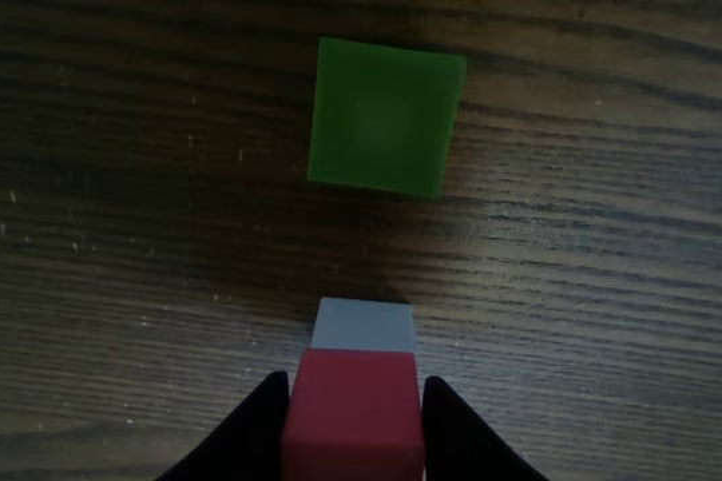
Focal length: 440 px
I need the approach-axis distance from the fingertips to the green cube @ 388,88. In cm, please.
1.1

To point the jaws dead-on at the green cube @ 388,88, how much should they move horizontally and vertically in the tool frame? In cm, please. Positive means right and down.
[0.6, -6.5]

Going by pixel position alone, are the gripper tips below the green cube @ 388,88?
Yes

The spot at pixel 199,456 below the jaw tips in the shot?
Yes

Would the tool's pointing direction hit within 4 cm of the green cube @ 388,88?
No

